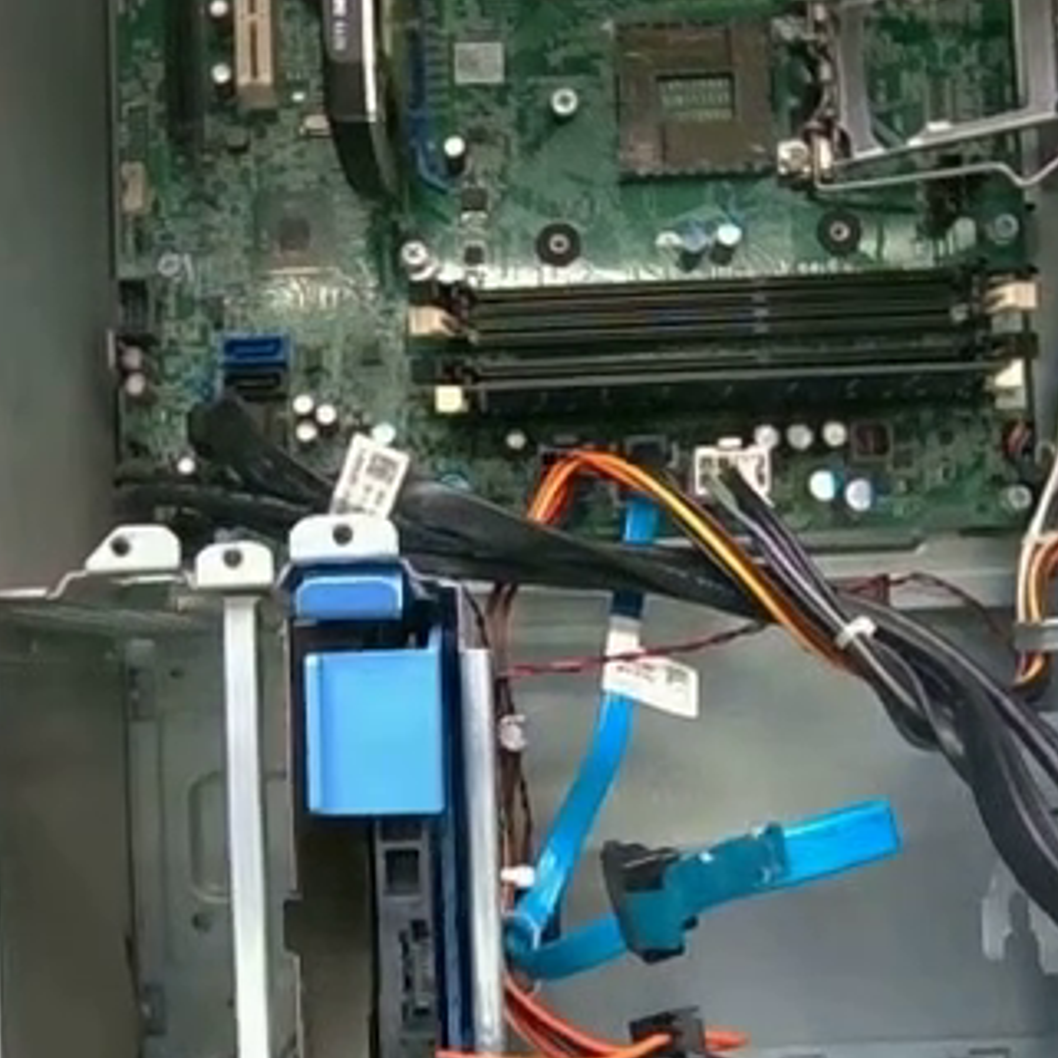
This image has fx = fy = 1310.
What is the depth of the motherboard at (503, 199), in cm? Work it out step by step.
Physical size ~ 24.2 cm
Edge pixels: (120, 199), (1026, 199)
Size in pixels = 1026 - 120 = 906 px
Distance = focal length * physical size / size in pixels = 1310 * 24.2 / 906 = 35.0 cm
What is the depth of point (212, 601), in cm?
23.1
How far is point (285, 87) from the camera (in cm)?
35.3
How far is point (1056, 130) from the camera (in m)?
0.32
